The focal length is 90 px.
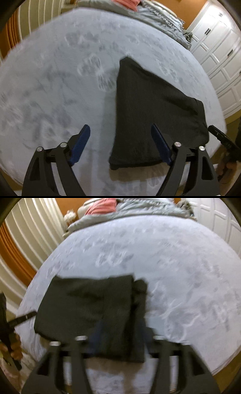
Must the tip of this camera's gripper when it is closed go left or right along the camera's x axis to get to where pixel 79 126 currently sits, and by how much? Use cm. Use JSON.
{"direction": "left", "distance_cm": 6.5}

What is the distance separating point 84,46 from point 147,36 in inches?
17.08

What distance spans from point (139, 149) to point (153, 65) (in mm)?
277

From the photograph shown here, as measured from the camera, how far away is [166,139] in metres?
0.081

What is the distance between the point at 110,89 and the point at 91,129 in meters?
0.090

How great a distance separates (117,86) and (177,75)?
0.996ft

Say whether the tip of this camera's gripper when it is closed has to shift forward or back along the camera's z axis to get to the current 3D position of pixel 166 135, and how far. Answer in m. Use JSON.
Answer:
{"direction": "back", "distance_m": 0.043}

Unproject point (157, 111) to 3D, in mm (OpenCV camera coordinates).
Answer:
(81, 23, 197)

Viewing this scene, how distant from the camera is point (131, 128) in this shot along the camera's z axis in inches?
6.11

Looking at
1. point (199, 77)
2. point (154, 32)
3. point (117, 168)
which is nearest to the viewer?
point (117, 168)

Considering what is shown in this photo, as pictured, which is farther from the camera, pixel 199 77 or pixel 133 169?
pixel 199 77

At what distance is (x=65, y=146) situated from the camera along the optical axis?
0.064m

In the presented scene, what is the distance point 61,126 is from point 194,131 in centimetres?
33.9

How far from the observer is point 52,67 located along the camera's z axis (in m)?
0.161

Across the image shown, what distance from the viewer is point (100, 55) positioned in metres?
0.229

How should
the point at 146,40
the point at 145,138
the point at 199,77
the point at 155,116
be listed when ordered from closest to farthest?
the point at 145,138 → the point at 155,116 → the point at 146,40 → the point at 199,77

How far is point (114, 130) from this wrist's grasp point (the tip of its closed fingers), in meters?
0.026

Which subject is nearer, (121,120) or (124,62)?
(121,120)

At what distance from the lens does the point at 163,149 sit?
0.076m

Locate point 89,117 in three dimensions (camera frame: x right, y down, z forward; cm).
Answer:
(-5.1, 2.7, 14.8)

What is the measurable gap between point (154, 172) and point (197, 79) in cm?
62.6

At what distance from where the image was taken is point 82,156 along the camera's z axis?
0.115 m

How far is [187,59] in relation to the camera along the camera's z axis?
0.603 meters

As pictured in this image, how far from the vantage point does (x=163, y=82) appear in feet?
0.789

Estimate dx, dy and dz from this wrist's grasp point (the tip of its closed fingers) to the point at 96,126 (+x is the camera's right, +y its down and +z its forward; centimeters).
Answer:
(-4.0, 0.6, 1.4)

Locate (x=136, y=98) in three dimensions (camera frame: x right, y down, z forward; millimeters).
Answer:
(32, -5, 190)
